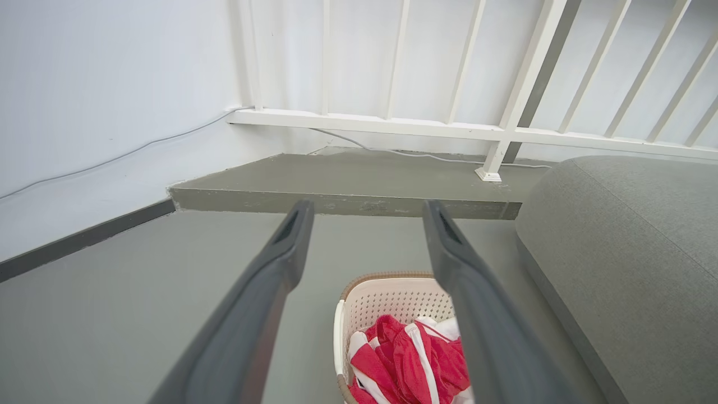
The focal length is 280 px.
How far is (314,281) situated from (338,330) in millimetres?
256

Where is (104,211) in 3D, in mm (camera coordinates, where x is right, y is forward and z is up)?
(-632, 658, -49)

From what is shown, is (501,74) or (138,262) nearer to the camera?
(138,262)

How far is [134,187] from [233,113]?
1.038 ft

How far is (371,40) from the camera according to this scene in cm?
90.0

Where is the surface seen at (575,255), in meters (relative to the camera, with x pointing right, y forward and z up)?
(0.403, 0.496, -0.116)

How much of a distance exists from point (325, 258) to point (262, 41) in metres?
0.61

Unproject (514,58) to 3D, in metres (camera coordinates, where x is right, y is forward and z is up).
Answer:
(0.545, 0.939, 0.469)

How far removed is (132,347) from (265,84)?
70.7 cm

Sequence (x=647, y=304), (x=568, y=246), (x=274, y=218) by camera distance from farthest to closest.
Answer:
1. (x=274, y=218)
2. (x=568, y=246)
3. (x=647, y=304)

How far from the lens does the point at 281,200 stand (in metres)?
0.80

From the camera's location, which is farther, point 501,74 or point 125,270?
point 501,74

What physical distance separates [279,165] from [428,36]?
2.144 ft

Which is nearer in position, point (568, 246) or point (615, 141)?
point (568, 246)

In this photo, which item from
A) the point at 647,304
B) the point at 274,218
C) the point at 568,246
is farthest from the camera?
the point at 274,218

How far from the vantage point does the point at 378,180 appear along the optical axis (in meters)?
0.89

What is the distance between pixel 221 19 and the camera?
651 mm

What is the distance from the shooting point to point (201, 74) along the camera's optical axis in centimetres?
67.6

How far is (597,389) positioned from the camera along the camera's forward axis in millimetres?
473

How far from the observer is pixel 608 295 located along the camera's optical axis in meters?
0.43

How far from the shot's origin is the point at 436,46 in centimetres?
91.6

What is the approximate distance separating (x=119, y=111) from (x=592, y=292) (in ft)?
3.31

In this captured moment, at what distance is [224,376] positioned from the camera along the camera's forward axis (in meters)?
0.05
